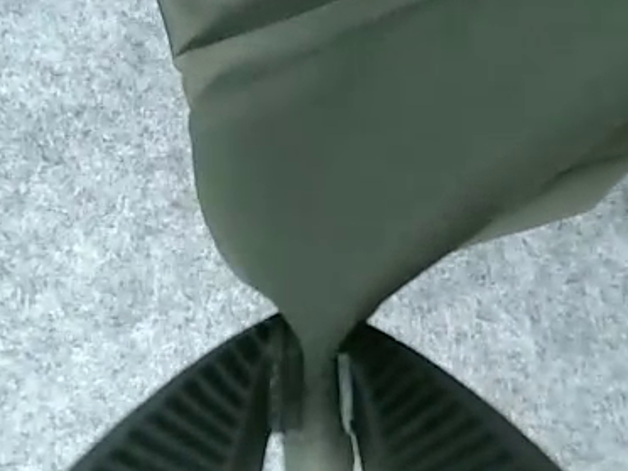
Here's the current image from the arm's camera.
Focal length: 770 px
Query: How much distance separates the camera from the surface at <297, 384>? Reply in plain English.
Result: Looks like 124mm.
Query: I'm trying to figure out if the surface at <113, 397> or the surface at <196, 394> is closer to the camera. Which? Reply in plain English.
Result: It's the surface at <196, 394>.
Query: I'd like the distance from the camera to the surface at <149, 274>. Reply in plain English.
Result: Its depth is about 203mm.
